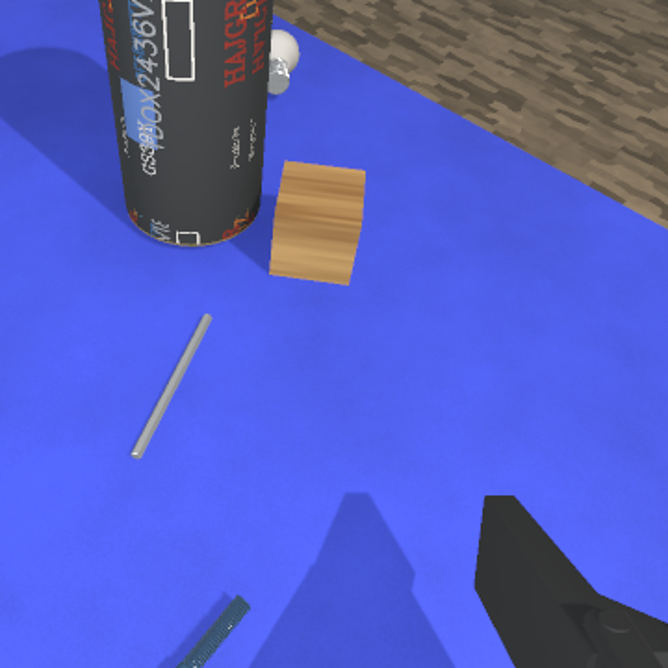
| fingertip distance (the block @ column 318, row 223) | 11.7 cm |
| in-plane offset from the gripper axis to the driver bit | Left 2.1 cm, up 1.0 cm |
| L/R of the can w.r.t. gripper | Left |
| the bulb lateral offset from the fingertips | Right 2.1 cm |
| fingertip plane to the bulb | 20.7 cm |
